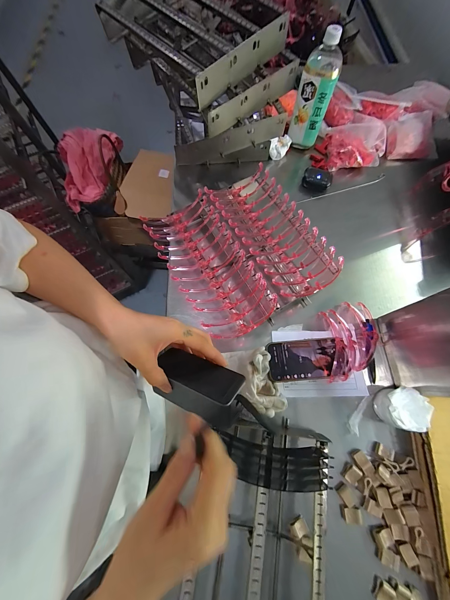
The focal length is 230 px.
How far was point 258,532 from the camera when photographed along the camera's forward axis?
0.32 m

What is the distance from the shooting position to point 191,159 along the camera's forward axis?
588 mm

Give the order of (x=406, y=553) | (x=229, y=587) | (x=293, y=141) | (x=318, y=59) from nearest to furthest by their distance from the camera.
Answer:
(x=406, y=553)
(x=229, y=587)
(x=318, y=59)
(x=293, y=141)

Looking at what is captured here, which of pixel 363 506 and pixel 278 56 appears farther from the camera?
pixel 278 56

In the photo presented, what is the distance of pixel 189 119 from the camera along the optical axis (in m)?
0.65

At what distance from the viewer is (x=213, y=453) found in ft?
0.62

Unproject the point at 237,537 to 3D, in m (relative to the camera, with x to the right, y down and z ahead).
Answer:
(0.026, 0.478, 0.458)

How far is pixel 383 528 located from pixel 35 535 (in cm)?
48.9

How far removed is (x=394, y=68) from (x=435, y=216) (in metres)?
0.59

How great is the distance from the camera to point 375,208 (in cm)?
58.6

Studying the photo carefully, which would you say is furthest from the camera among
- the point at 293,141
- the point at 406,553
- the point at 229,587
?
the point at 293,141

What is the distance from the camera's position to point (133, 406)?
0.28 metres

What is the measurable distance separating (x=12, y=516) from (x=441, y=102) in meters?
1.16

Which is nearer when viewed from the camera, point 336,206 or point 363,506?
point 363,506

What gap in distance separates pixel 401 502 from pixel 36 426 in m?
0.54

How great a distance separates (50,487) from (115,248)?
1.11 meters

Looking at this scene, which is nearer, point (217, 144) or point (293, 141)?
point (217, 144)

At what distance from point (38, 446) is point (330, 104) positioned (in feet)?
3.01

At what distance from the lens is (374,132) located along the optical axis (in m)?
0.62

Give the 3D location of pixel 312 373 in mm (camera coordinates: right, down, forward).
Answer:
(168, 142, 438)

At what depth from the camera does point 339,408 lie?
441 millimetres

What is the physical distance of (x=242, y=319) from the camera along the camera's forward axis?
1.388ft

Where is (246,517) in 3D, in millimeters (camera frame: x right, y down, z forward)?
(35, 362, 378)
